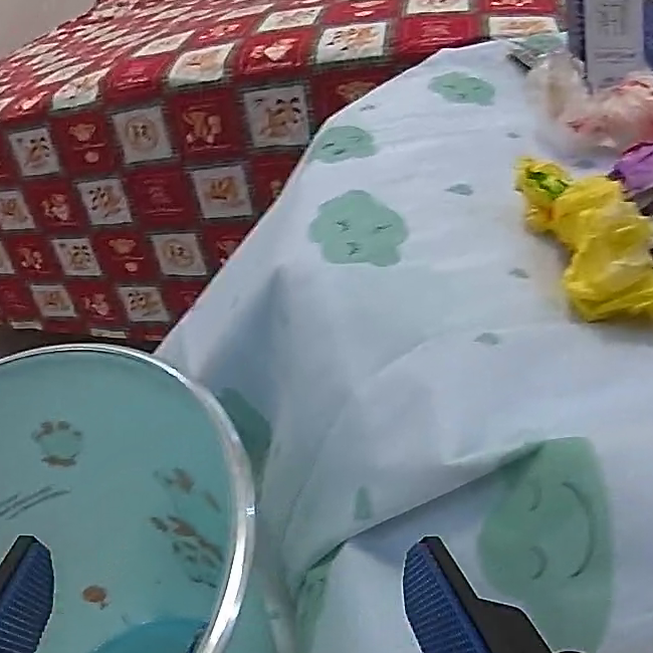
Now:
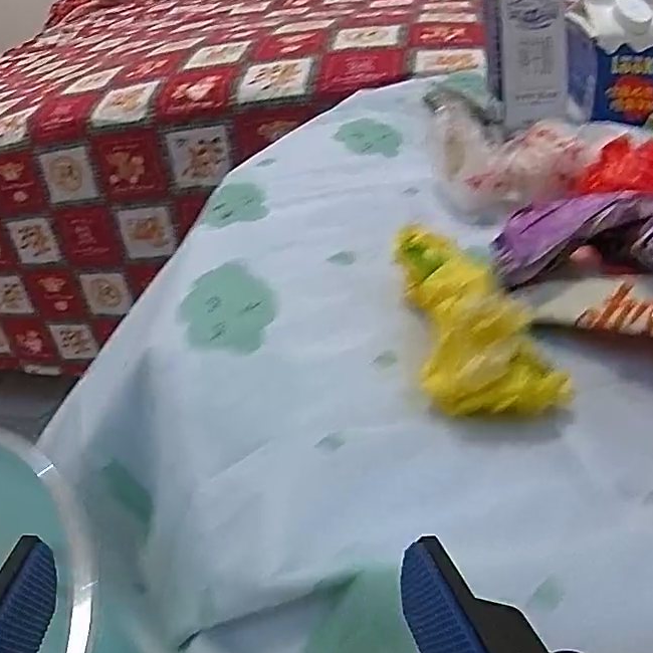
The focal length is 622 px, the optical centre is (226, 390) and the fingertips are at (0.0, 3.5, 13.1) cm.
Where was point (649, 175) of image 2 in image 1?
out of view
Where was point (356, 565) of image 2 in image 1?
[532, 442]
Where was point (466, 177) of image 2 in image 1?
[568, 120]
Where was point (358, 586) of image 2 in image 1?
[540, 458]
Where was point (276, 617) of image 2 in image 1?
[444, 507]
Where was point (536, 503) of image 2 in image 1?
out of view
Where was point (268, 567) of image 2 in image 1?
[448, 448]
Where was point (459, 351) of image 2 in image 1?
[599, 256]
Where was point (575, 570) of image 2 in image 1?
out of view
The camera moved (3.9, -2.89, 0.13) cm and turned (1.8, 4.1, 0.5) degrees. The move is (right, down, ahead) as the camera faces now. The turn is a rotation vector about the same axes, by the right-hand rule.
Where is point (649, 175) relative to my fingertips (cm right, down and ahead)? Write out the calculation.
Match in image 1: out of view, so can't triangulate
Depth: about 21.2 cm
Right of the camera: about 18.4 cm
Down from the camera: about -9.4 cm
From the fingertips = (right, down, depth) - fingertips = (18.4, -9.4, 21.2) - (0.0, 3.5, 13.1) = (18.4, -12.9, 8.1) cm
Between the fingers? no
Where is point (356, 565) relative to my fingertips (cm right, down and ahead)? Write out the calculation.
Match in image 1: (532, 442)
Lens distortion: too large to triangulate
Depth: about 16.1 cm
Right of the camera: about 3.5 cm
Down from the camera: about 4.7 cm
From the fingertips = (right, down, depth) - fingertips = (3.5, 4.7, 16.1) - (0.0, 3.5, 13.1) = (3.5, 1.2, 3.0) cm
Between the fingers? no
